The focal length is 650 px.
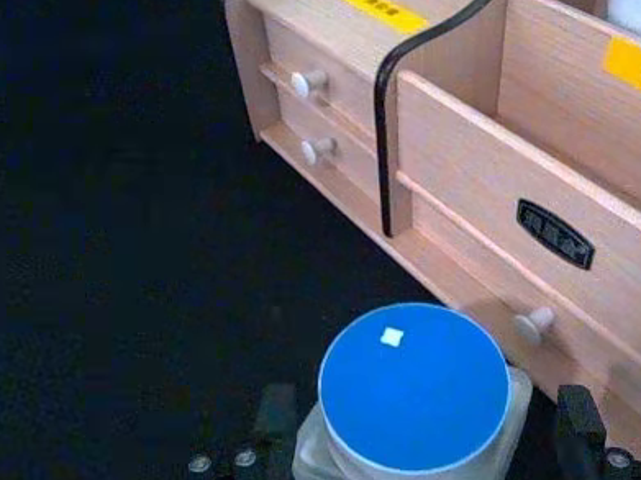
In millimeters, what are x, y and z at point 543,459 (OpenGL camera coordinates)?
(77, -76, -220)

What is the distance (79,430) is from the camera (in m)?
0.250

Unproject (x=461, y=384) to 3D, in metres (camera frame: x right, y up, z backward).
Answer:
(0.039, -0.040, -0.178)

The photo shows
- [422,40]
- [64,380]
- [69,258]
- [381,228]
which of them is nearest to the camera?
[422,40]

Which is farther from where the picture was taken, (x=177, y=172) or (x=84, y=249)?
(x=177, y=172)

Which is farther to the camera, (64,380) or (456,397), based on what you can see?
(64,380)

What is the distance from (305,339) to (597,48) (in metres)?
0.157

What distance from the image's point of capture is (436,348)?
0.187 meters

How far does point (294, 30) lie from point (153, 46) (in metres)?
0.200

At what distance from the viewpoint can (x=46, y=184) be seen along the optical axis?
35.2cm

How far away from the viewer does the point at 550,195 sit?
0.618 feet

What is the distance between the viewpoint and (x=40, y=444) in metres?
0.249

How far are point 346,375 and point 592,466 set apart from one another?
0.234 ft

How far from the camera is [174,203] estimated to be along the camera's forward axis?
1.085 feet

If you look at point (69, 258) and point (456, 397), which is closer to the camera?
point (456, 397)

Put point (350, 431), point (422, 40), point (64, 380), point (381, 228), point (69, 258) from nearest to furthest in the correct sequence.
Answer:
point (350, 431), point (422, 40), point (64, 380), point (381, 228), point (69, 258)

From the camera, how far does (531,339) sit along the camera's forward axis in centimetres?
23.0

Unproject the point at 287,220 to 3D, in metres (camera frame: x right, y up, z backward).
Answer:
(-0.015, 0.010, -0.313)

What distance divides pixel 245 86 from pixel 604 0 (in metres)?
0.176

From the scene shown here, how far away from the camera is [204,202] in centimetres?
32.8

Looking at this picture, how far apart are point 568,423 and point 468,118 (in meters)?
0.102

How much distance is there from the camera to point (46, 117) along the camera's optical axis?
1.299ft

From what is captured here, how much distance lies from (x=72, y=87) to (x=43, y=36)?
0.259ft
